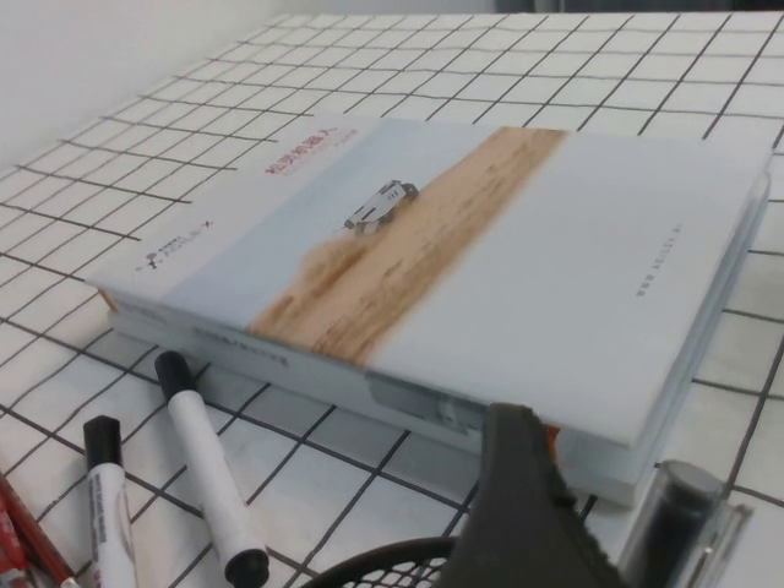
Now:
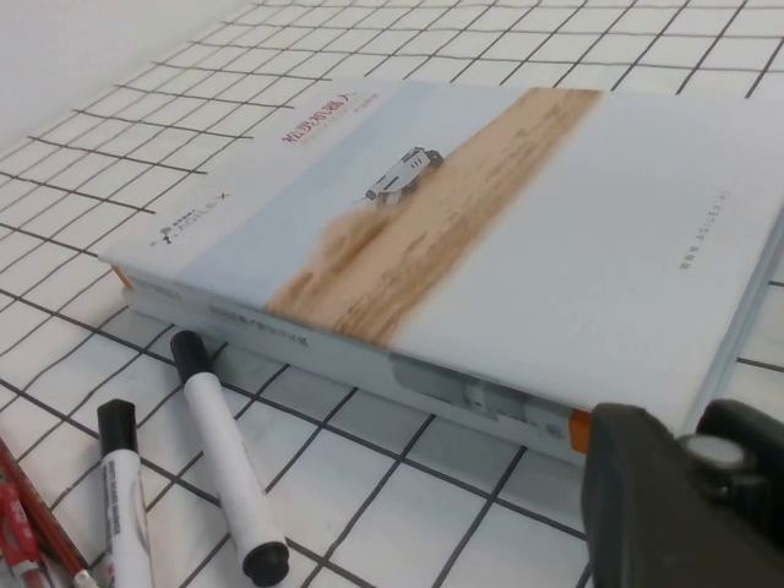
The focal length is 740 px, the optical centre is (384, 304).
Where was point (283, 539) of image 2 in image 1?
[264, 547]
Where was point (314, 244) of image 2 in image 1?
[295, 269]
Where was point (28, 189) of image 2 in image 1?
[15, 215]
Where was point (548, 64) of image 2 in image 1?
[519, 104]
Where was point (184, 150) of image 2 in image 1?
[169, 180]
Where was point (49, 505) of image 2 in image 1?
[36, 517]
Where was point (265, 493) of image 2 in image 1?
[246, 504]
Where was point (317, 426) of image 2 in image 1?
[297, 442]
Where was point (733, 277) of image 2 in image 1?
[684, 303]
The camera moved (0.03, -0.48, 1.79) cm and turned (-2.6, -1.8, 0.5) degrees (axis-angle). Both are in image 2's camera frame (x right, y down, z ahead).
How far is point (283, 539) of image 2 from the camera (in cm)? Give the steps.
In image 1: (264, 547)
Lens distortion: small
With the camera's turn undone = (264, 547) rotated by (2.6, 1.8, -0.5) degrees = (291, 510)
Shift in y = 510 - 539 = -29 px
Pixels from centre = 510 - 304 = 206 px
Depth = (focal length × move down - pixels from centre × move ahead) / shift = (740 × (-0.48) - 206 × 1.79) / (-29) = (-355.2 - 368.74) / (-29) = -723.94 / (-29) = 25.0 cm
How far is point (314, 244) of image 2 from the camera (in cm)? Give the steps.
In image 1: (295, 269)
Lens distortion: small
With the camera's turn undone = (295, 269) rotated by (2.6, 1.8, -0.5) degrees = (318, 236)
Shift in y = 236 - 244 = -8 px, too small to triangulate
Depth ≈ 34.3 cm
